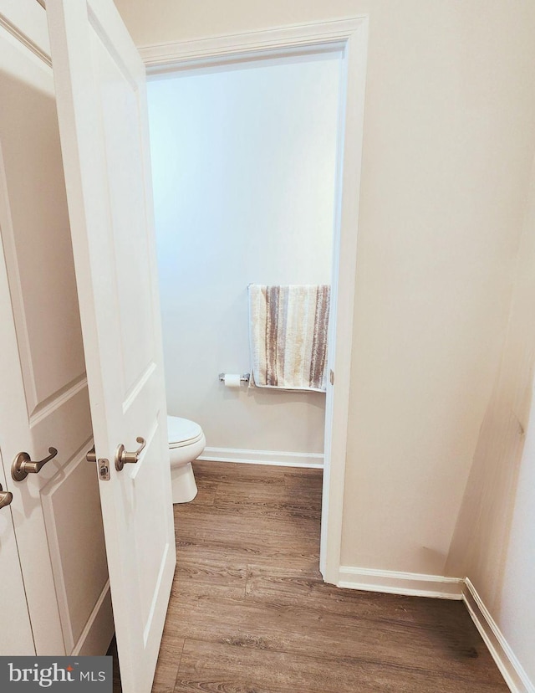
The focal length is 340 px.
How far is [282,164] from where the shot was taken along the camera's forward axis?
1903mm

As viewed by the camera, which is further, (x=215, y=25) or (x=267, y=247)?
(x=267, y=247)

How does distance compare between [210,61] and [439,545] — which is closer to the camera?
[210,61]

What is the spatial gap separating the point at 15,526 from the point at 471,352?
1413mm

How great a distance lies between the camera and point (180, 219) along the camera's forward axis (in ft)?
6.70

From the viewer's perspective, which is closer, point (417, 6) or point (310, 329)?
point (417, 6)

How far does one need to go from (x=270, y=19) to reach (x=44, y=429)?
54.6 inches

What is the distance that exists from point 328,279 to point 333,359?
0.88m

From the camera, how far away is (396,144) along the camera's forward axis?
1076 mm

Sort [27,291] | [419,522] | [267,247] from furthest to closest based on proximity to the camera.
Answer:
[267,247] → [419,522] → [27,291]

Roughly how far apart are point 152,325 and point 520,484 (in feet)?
4.43

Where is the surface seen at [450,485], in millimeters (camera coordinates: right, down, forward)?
(716, 540, 1312)

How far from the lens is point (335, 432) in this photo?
1.31m

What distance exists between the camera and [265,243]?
201 cm

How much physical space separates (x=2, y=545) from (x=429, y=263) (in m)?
1.39

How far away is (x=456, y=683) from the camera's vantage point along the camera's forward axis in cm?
111

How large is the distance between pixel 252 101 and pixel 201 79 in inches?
12.4

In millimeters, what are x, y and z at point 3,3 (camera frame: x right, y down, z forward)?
(-537, -697, 684)

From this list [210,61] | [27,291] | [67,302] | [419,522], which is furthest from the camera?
[419,522]

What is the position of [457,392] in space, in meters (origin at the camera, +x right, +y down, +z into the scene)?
(0.70, 0.17, 1.23)

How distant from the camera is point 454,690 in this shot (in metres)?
1.09

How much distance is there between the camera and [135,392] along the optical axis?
97 cm

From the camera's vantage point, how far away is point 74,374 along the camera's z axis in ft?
3.27
